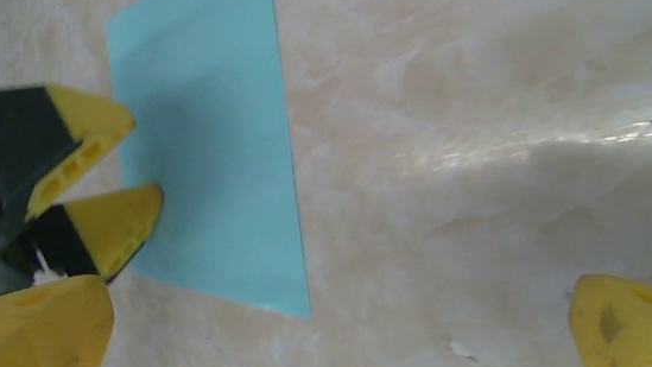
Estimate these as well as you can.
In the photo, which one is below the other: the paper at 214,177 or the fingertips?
The fingertips.
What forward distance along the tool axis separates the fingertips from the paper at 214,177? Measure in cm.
16.3 cm.
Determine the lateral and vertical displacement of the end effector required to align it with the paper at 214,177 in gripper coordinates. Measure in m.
0.072 m to the left and 0.075 m down.
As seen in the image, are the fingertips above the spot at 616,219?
No.
